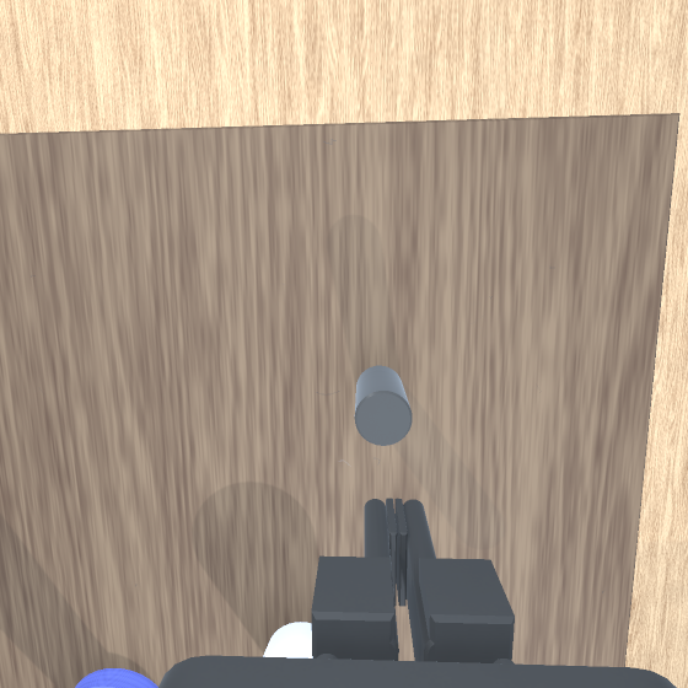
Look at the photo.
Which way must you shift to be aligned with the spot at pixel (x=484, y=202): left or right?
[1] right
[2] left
[1] right
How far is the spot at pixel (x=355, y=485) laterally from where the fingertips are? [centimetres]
1.5 cm to the left
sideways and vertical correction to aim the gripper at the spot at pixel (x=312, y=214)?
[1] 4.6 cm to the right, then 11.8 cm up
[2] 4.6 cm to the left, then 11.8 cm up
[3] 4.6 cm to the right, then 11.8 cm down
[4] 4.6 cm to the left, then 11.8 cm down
[2] 4.6 cm to the left, then 11.8 cm up
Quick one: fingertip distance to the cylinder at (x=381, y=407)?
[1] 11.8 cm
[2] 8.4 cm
[1] 11.8 cm
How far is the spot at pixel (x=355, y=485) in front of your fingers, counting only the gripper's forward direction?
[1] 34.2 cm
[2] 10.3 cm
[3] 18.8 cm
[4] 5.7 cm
[3] 18.8 cm
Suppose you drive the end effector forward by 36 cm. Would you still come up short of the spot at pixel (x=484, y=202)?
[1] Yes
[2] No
[2] No
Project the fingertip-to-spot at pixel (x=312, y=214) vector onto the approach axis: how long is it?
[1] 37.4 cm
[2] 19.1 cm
[2] 19.1 cm
